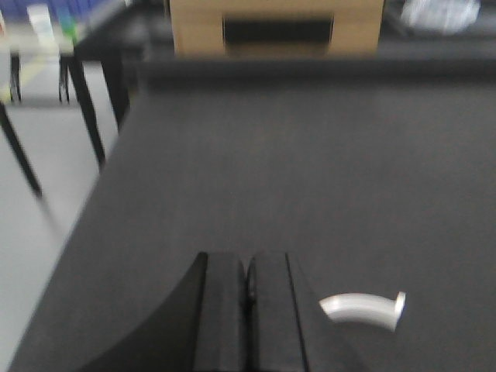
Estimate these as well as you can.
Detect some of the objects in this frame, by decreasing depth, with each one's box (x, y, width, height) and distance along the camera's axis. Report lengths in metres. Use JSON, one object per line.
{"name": "cardboard box", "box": [170, 0, 214, 57], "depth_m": 0.841}
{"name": "white curved plastic object", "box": [319, 292, 87, 40], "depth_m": 0.435}

